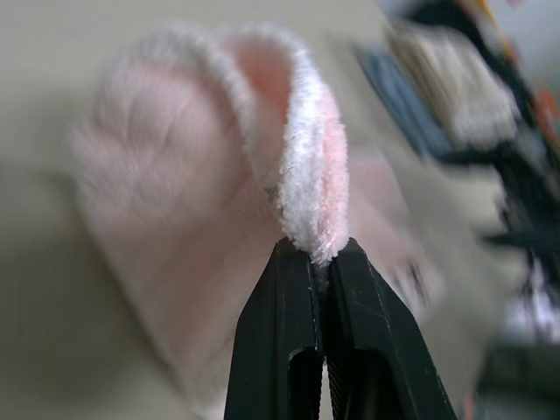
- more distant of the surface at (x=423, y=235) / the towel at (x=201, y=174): surface at (x=423, y=235)
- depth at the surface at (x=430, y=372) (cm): 5.8
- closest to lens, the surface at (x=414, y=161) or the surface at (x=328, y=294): surface at (x=328, y=294)
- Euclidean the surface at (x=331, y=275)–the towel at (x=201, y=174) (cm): 6.7
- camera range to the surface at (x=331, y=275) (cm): 7.3
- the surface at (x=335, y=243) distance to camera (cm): 7.5
